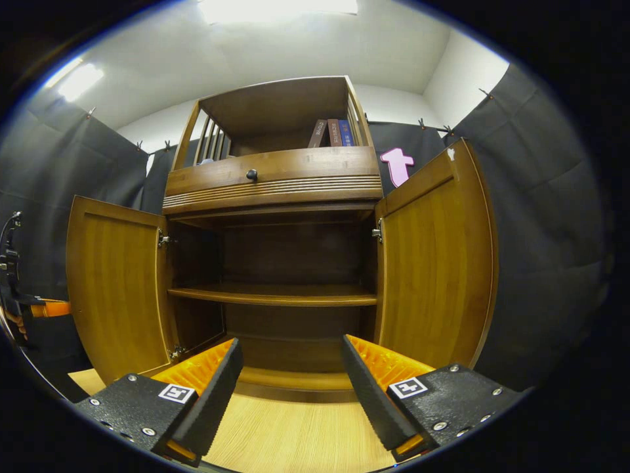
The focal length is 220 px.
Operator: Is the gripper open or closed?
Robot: The gripper is open.
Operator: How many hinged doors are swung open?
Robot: Two
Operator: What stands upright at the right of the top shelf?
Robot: Books
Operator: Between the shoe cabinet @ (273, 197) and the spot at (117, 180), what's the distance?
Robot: 1.118 meters
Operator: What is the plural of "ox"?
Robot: Oxen
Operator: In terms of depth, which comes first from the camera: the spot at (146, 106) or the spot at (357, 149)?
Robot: The spot at (357, 149)
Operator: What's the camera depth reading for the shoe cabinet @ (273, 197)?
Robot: 0.449 meters
